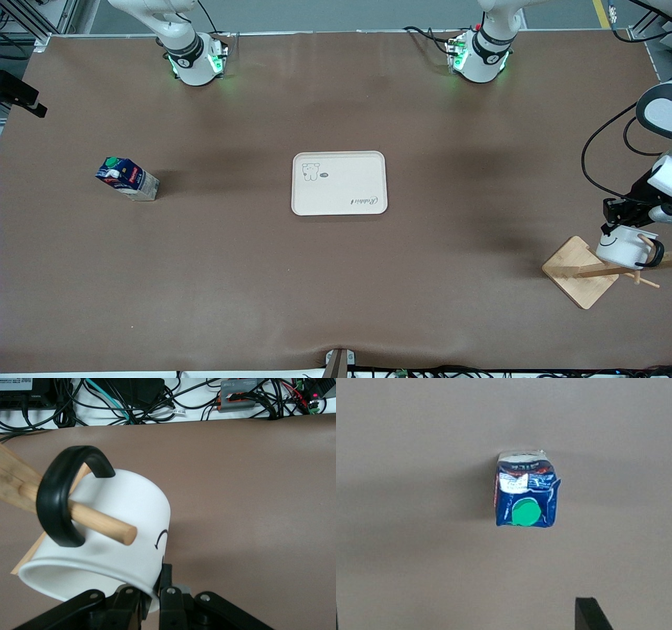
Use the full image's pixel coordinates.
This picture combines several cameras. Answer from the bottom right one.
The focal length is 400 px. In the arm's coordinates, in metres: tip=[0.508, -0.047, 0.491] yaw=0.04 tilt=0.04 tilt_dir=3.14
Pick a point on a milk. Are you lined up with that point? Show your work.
Milk: at (524, 492)
Where the gripper would land: (485, 460)
Gap right in the picture: about 0.049 m
Gap up in the picture: about -0.013 m
Picture right, in the arm's axes = (cos(yaw), sin(yaw)) = (cos(0.04), sin(0.04)) = (0.999, 0.040)
Picture up, in the arm's axes = (-sin(yaw), cos(yaw)) = (-0.040, 0.999)
Move = gap right * picture right + gap up * picture up = 0.049 * (0.999, 0.040) + (-0.013) * (-0.040, 0.999) = (0.049, -0.011) m
Goal = tip + move = (0.508, -0.047) + (0.049, -0.011) = (0.557, -0.058) m
Length of the move = sqrt(0.049^2 + (-0.011)^2) = 0.050 m
Lined up (within 0.02 m)? 0.050 >= 0.02, so no
